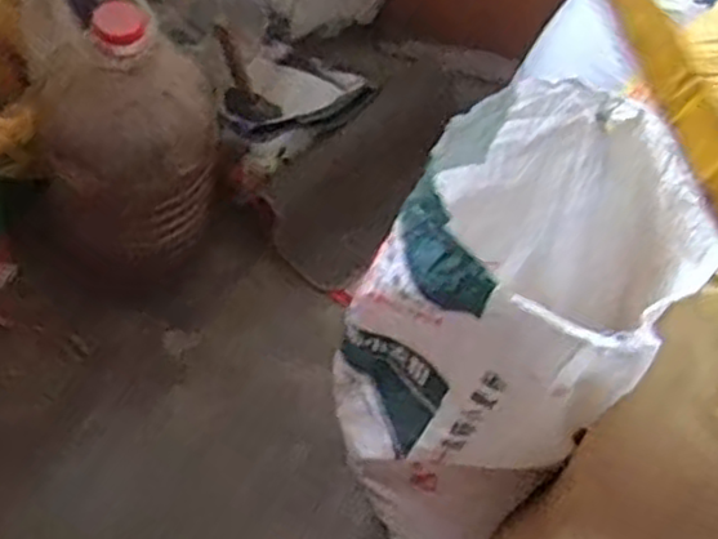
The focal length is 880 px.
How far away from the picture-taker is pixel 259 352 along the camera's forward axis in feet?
4.555

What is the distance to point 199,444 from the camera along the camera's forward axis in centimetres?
130.5

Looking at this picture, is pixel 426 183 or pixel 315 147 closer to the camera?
pixel 426 183

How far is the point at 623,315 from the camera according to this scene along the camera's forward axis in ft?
3.465

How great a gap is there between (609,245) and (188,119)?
600mm

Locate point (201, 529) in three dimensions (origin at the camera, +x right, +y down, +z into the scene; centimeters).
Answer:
(-22.4, 37.0, 124.9)

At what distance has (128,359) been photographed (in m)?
1.329

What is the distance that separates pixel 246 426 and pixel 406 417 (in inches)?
13.12

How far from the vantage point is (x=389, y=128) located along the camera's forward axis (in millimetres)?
1460

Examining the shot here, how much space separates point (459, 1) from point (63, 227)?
2.635ft

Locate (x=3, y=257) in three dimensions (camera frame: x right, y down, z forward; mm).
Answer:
(-510, -17, 1265)

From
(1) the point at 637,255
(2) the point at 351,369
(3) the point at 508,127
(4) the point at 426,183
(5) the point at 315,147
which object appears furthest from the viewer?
(5) the point at 315,147

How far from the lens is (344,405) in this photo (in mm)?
1221

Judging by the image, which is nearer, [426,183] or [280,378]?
[426,183]

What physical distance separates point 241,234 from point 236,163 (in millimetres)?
116

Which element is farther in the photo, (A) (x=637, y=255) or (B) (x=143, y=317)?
(B) (x=143, y=317)

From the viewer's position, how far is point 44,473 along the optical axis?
1.223 m

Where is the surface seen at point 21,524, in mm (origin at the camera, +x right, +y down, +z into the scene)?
(-461, 347, 1196)

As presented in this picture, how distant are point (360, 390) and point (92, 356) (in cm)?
42.4

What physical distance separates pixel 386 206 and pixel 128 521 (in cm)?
64.0

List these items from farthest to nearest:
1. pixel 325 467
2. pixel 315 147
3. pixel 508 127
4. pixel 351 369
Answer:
pixel 315 147 > pixel 325 467 > pixel 351 369 > pixel 508 127

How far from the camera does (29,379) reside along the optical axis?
50.38 inches

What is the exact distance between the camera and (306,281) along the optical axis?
148.6 centimetres
